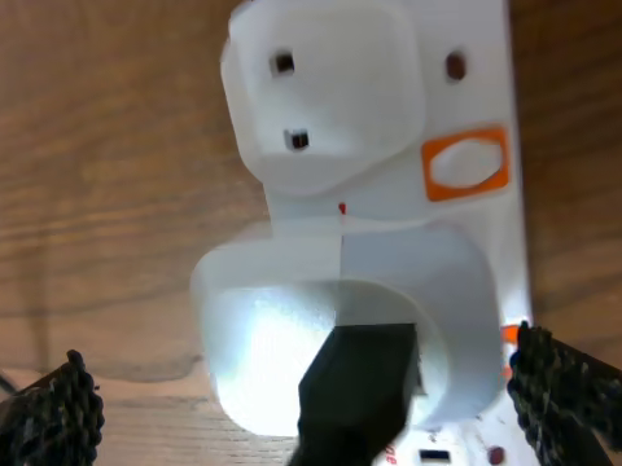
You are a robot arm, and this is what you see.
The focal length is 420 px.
i need the depth for the small orange-ringed switch near column 468, row 163
Use a full sentence.
The camera sees the small orange-ringed switch near column 468, row 163 at a depth of 10.3 centimeters.
is point column 379, row 106 closer than 6 centimeters to the camera
No
Can you tell if point column 320, row 77 is closer to the camera than point column 7, row 409?
No
I need to know which of point column 46, row 53 and point column 160, row 429 is farther from the camera. Use a full sentence.
Between point column 160, row 429 and point column 46, row 53, the one that lies farther from the camera is point column 160, row 429.
Estimate the distance from the camera to point column 296, row 333. Use a full sentence.
In camera coordinates, point column 296, row 333 has a depth of 8.5 centimeters.
